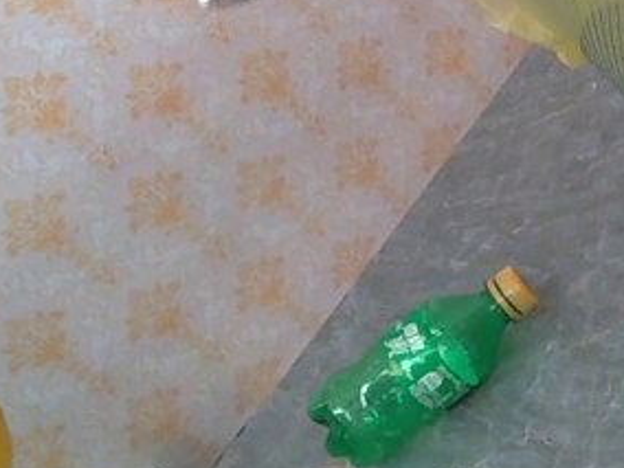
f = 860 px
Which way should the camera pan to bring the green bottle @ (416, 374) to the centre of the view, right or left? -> Right.
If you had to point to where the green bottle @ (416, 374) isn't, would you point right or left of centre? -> Left.
